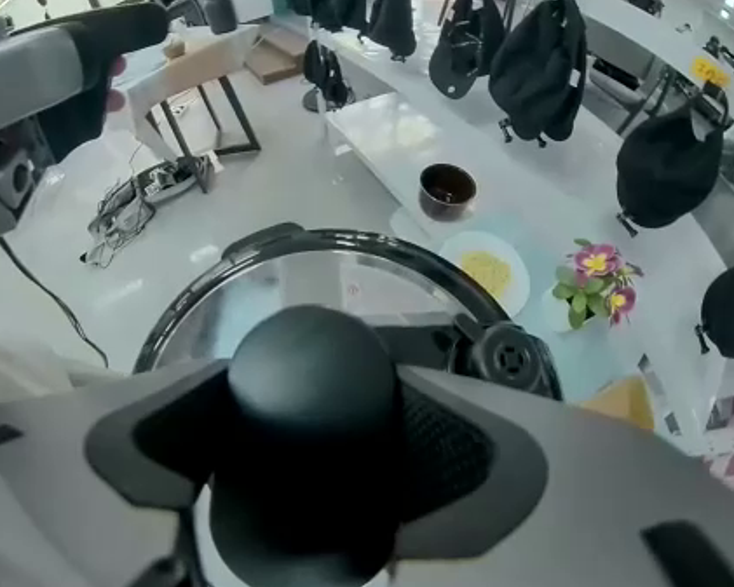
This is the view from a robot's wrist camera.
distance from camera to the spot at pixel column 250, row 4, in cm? Around 190.5 cm
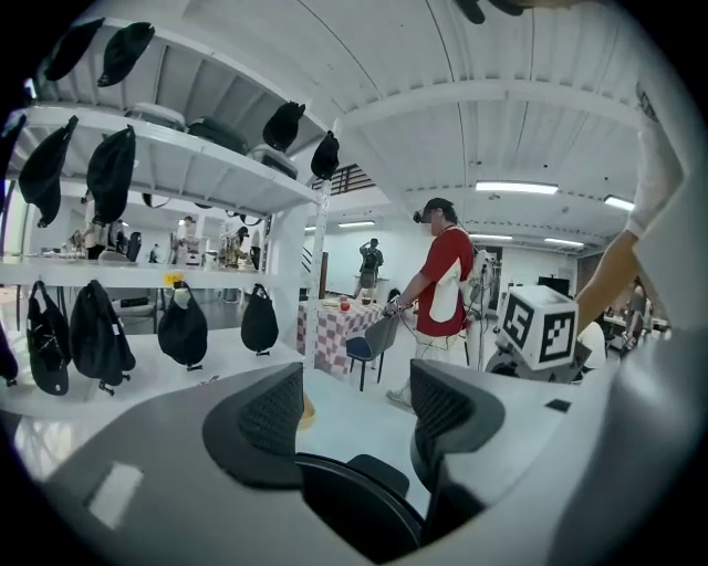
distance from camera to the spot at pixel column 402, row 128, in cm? Around 160.6 cm
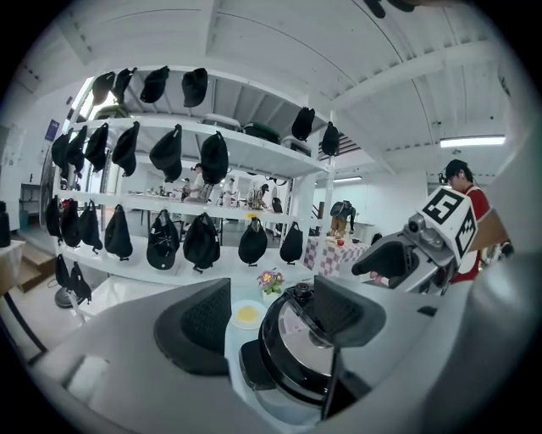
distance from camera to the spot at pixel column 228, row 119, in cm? Around 75.9 cm
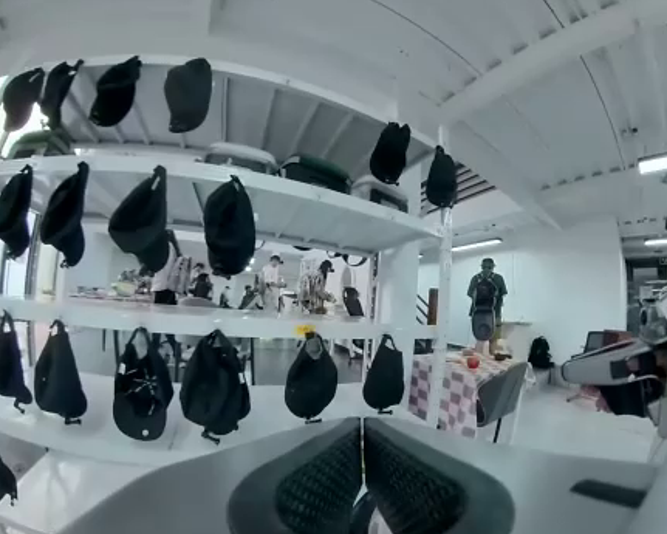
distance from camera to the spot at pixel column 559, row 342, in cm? Around 266.1 cm
